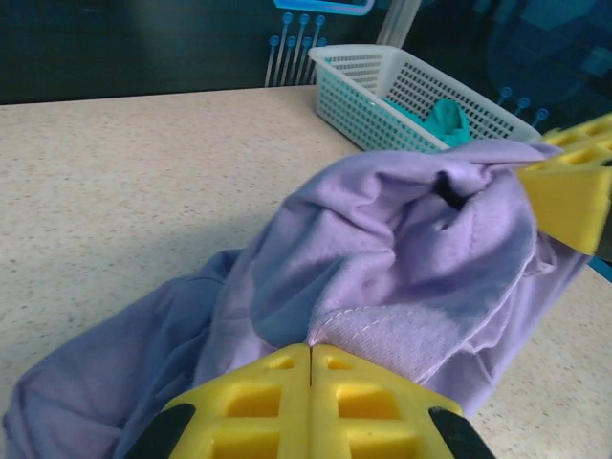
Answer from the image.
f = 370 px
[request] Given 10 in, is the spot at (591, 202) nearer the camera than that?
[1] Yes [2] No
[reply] [1] Yes
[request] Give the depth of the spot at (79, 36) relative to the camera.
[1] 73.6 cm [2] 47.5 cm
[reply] [2] 47.5 cm
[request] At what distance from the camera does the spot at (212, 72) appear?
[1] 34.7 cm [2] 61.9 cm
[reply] [2] 61.9 cm
